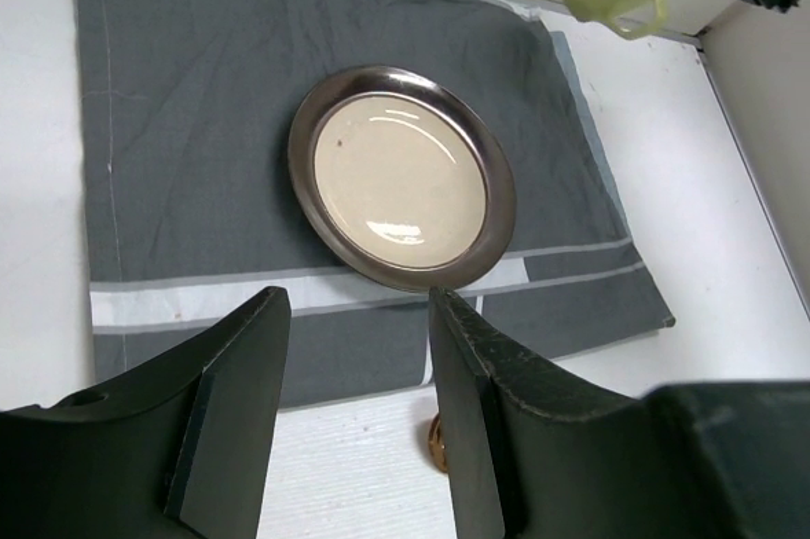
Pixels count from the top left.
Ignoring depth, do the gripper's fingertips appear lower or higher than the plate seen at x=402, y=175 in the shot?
lower
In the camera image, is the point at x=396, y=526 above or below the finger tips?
below
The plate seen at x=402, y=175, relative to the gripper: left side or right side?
right
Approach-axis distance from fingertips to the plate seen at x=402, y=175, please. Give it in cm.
around 27.4 centimetres
